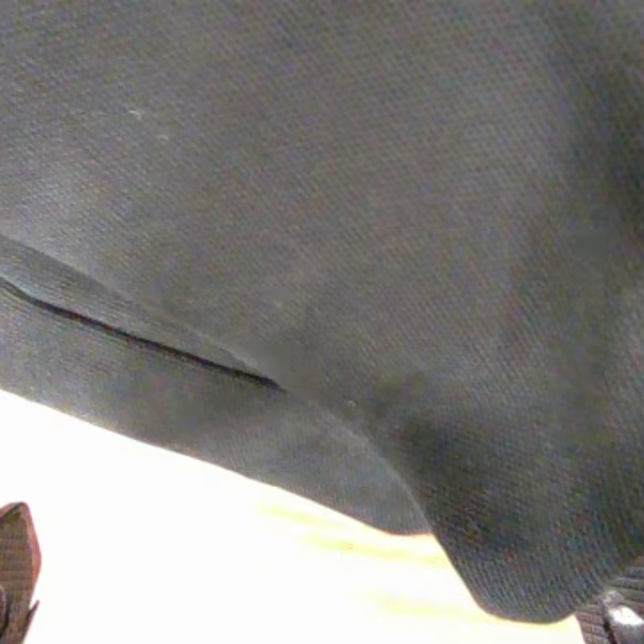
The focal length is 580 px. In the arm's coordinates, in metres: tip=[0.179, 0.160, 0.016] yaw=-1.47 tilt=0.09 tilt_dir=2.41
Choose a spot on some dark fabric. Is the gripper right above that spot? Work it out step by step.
Dark fabric: at (439, 256)
Going straight down, the gripper lands at: (320, 439)
Error right in the picture ≈ 0.017 m
Error up in the picture ≈ 0.043 m
Picture right, in the arm's axes = (cos(yaw), sin(yaw)) = (cos(-1.47), sin(-1.47)) = (0.101, -0.995)
Picture up, in the arm's axes = (-sin(yaw), cos(yaw)) = (0.995, 0.101)
Move = error right · picture right + error up · picture up = 0.017 · (0.101, -0.995) + 0.043 · (0.995, 0.101) = (0.045, -0.013) m
Goal = tip + move = (0.179, 0.160) + (0.045, -0.013) = (0.224, 0.147) m
Distance to move = √(0.045² + (-0.013)²) = 0.047 m
Lined up (within 0.02 m)? 0.047 ≥ 0.02, so no
